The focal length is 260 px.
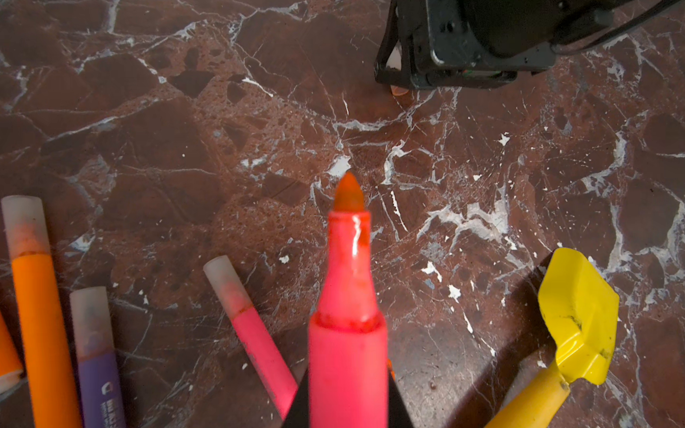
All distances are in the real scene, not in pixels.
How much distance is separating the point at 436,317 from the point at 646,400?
0.584 feet

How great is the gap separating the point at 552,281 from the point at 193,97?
302 millimetres

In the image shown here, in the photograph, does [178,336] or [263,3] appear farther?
[263,3]

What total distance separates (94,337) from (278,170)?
0.14m

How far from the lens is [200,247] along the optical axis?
0.588 ft

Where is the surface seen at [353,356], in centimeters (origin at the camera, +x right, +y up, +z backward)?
(0.2, -2.4, -4.9)

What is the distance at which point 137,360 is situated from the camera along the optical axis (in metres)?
0.16

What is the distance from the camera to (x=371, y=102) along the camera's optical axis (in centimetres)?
22.9

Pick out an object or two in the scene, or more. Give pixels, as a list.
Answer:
- pinkish-red pen (347,303)

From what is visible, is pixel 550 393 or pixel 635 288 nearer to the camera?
pixel 550 393

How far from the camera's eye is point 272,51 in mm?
226

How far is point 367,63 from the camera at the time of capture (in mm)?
238

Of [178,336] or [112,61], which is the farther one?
[112,61]

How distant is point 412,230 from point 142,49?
24.7 cm

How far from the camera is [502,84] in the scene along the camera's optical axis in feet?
0.57

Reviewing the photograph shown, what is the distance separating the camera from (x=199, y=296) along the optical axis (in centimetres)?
17.2

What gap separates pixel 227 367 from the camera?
16.5 cm

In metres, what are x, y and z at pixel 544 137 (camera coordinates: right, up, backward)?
(0.194, 0.068, -0.248)
